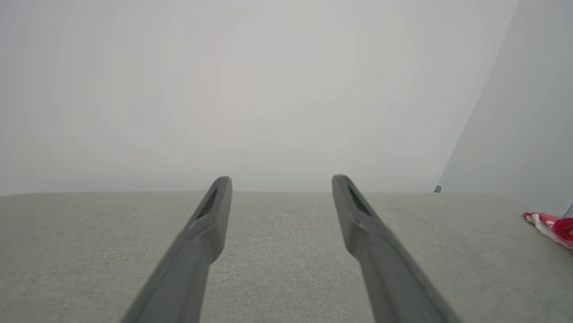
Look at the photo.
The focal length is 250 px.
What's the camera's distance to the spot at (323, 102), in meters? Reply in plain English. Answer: 0.530m, roughly.
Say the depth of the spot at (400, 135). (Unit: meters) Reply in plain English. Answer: I'd estimate 0.627m.
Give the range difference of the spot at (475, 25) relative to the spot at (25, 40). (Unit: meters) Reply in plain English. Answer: Around 0.201m deeper.
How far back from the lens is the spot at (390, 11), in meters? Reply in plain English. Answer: Depth: 0.474m.
